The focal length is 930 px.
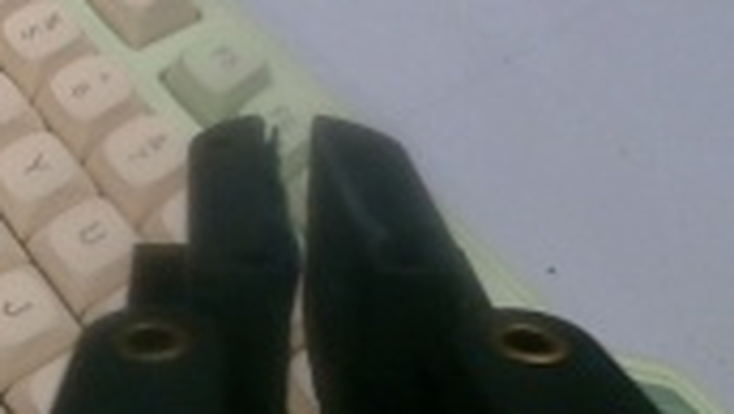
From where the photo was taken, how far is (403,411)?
0.265ft

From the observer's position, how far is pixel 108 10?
199mm

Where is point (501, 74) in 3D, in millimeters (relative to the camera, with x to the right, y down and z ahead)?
(37, -38, 273)

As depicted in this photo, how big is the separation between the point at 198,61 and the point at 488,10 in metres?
0.13

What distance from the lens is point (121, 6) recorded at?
0.20m

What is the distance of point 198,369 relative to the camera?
0.07 m

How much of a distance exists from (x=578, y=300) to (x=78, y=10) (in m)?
0.13

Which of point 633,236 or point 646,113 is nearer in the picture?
point 633,236

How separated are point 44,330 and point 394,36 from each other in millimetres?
152

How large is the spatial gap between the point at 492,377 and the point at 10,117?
13.3 centimetres

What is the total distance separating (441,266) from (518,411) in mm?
18

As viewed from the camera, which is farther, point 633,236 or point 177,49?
point 633,236

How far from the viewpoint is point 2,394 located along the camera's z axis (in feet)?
0.49

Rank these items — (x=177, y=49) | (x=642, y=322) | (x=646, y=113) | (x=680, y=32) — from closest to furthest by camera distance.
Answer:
1. (x=177, y=49)
2. (x=642, y=322)
3. (x=646, y=113)
4. (x=680, y=32)

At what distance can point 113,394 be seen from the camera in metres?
0.06

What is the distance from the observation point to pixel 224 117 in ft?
0.62

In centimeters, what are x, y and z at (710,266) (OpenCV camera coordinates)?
(8.4, 1.5, 25.1)

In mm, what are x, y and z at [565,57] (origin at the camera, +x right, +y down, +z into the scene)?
(57, -44, 286)

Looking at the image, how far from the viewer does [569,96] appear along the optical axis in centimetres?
27.5

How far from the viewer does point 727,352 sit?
0.23 meters

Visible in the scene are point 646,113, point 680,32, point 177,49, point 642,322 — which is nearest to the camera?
point 177,49

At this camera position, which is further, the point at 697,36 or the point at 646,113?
the point at 697,36

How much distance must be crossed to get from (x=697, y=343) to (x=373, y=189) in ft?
0.54
